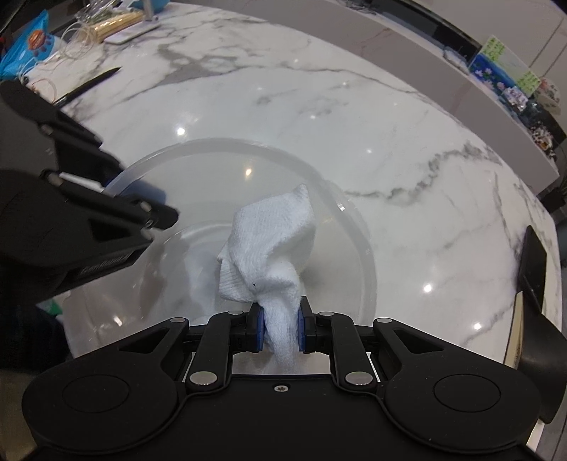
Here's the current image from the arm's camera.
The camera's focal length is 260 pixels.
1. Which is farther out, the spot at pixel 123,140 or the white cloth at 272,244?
spot at pixel 123,140
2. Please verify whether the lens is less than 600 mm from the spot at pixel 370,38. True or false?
false
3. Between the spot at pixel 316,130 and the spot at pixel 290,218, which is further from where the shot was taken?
spot at pixel 316,130
